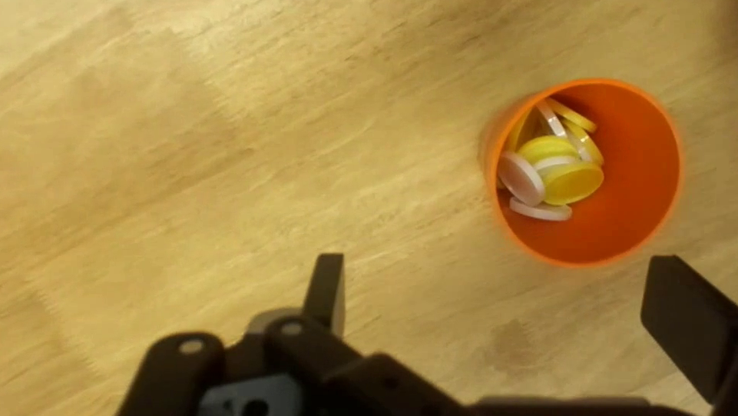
**I want to know how far point (660, 1) is from the camera. Give it in cm. Number only.**
28.8

**What's the as-the-crow-flies distance from point (589, 299) to point (455, 227) (cm)? Number only.**
9.0

**point (455, 227) further from lens than point (538, 132)**
yes

**What is the direct line distance between point (95, 56) and point (660, 1) (cm)? Number only.**
29.7

